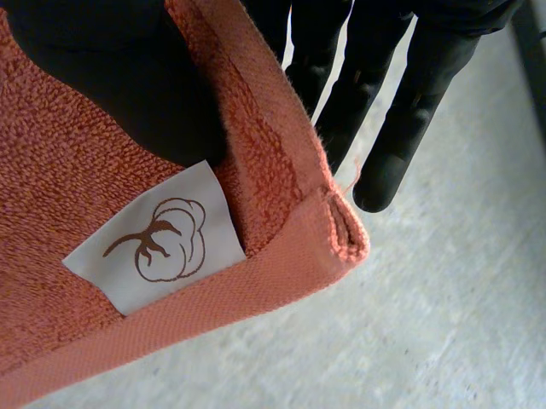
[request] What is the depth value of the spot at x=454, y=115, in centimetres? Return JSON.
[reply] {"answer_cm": 73.5}
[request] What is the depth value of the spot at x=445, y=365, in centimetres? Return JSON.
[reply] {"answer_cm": 70.8}
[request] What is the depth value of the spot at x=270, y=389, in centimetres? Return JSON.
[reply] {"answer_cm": 51.7}
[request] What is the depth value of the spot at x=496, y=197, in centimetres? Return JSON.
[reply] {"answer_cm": 80.3}
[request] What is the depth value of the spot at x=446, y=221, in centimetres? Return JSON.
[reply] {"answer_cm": 72.2}
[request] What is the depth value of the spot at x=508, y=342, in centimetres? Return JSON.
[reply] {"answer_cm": 81.6}
